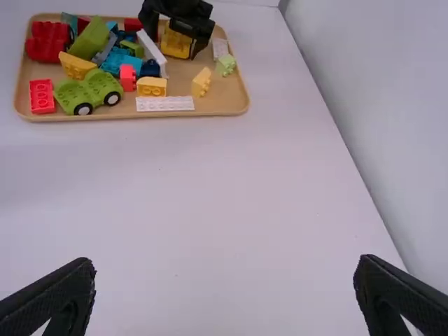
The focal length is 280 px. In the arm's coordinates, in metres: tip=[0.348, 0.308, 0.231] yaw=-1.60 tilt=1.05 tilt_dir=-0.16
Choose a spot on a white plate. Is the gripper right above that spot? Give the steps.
White plate: pixel (166, 104)
Going straight down, the gripper lands at: (176, 326)
Gap right in the image ≈ -0.050 m
Gap up in the image ≈ 0.327 m
Image right, in the arm's axes = (cos(yaw), sin(yaw)) = (cos(-1.60), sin(-1.60)) = (-0.029, -1.000)
Image up, in the arm's axes = (-sin(yaw), cos(yaw)) = (1.000, -0.029)
Move = gap right · image right + gap up · image up = -0.050 · (-0.029, -1.000) + 0.327 · (1.000, -0.029) = (0.328, 0.041) m
Goal = tip + move = (0.348, 0.308) + (0.328, 0.041) = (0.676, 0.349) m
Length of the move = √(0.328² + 0.041²) = 0.331 m
Lined up (within 0.02 m)? 0.331 ≥ 0.02, so no
